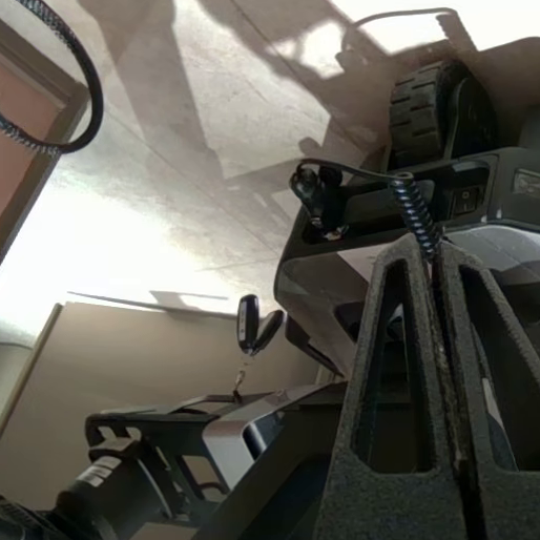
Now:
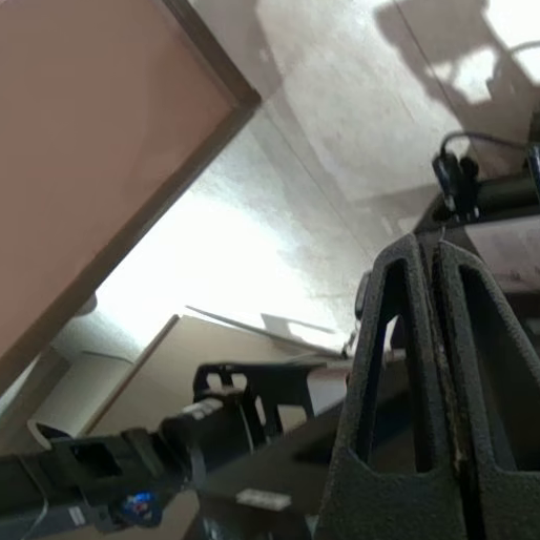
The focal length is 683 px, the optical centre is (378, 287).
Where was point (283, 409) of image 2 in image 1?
[188, 459]
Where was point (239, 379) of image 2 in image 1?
[132, 431]
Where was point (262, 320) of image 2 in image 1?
[152, 296]
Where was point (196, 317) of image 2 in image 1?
[82, 302]
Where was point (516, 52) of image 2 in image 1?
[362, 23]
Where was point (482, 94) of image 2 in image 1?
[334, 68]
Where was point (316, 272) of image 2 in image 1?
[197, 248]
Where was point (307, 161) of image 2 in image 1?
[159, 148]
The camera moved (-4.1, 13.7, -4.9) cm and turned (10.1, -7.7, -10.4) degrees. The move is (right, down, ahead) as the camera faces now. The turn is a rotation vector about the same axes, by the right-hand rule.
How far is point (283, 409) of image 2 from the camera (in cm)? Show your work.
Same point in image 1: (188, 459)
Lens distortion: small
Without the rotation = (188, 459) rotated by (-10.1, 7.7, 10.4) degrees = (236, 555)
Disparity in y = 555 − 409 = 146 px
Pixels from centre = 555 − 287 = 268 px
Depth = (focal length × move down − pixels from centre × move ahead) / disparity = (683 × 13.7 − 268 × (-4.9)) / 146 = (9357.1 − (-1313.2)) / 146 = 10670.3 / 146 = 73.1 cm
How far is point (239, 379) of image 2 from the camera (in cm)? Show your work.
Same point in image 1: (132, 431)
Lens distortion: small
Without the rotation = (132, 431) rotated by (-10.1, 7.7, 10.4) degrees = (189, 513)
Disparity in y = 513 − 379 = 134 px
Pixels from centre = 513 − 287 = 226 px
Depth = (focal length × move down − pixels from centre × move ahead) / disparity = (683 × 13.7 − 226 × (-4.9)) / 134 = (9357.1 − (-1107.4)) / 134 = 10464.5 / 134 = 78.1 cm
